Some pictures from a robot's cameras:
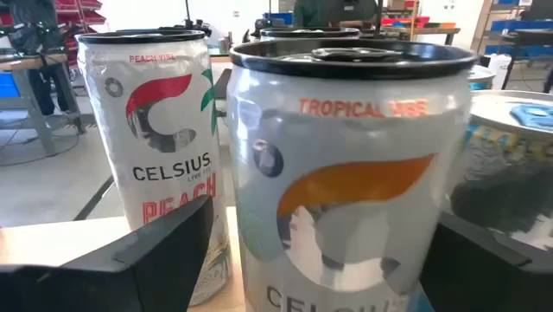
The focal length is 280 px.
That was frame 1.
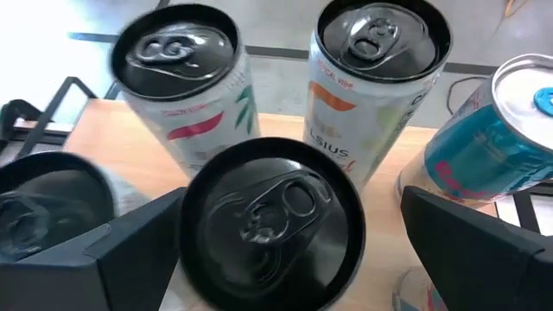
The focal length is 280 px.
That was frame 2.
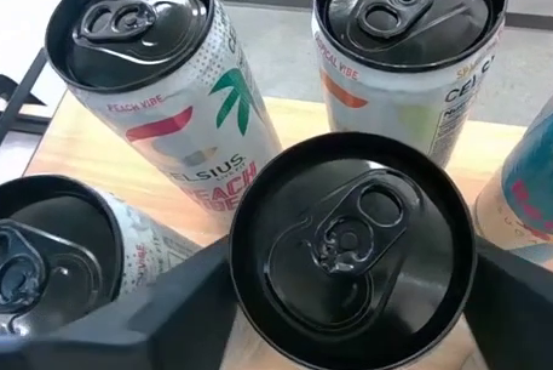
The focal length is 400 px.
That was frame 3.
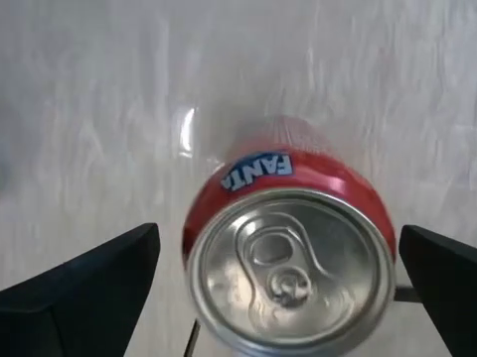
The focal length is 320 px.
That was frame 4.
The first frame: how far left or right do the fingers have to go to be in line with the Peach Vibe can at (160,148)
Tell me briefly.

Approximately 6 centimeters to the left.

